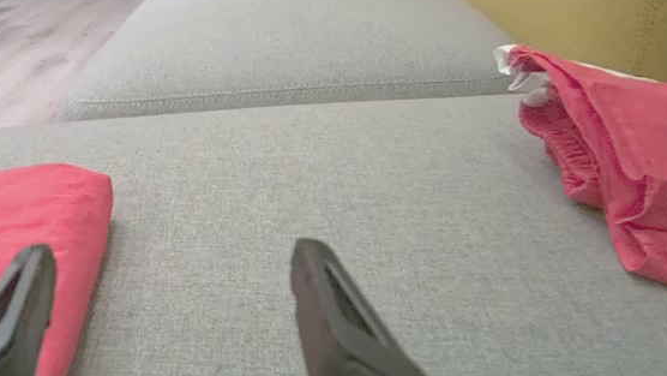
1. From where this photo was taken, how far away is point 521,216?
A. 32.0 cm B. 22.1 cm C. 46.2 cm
A.
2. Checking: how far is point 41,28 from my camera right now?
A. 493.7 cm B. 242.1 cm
B.
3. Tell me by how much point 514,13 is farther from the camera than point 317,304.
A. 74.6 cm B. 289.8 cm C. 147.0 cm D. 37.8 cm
A.
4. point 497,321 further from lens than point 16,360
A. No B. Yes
B.
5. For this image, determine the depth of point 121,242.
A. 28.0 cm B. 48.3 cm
A.
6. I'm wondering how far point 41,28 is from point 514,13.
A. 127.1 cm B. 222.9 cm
B.
